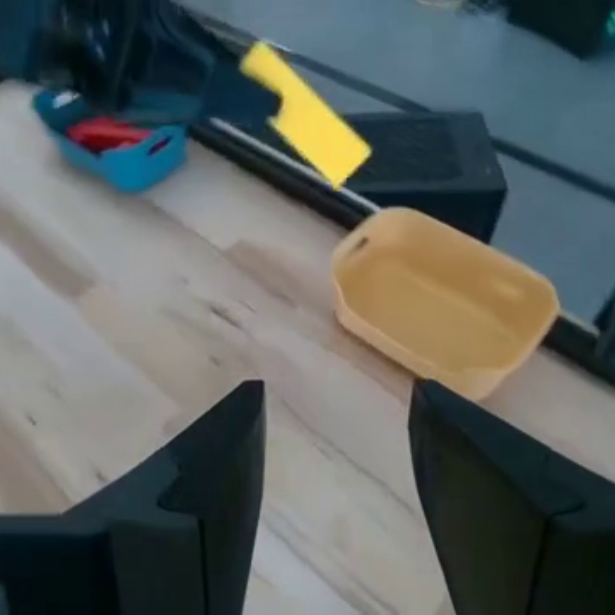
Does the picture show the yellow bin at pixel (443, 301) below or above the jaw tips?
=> Above
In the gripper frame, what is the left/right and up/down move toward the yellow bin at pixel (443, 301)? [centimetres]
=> Right: 12.2 centimetres / down: 9.9 centimetres
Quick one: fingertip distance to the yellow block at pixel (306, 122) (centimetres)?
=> Roughly 21.0 centimetres
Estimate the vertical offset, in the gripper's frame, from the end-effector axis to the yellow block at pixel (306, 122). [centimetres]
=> Up: 4.6 centimetres
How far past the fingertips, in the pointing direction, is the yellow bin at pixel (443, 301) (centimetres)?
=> Roughly 33.7 centimetres
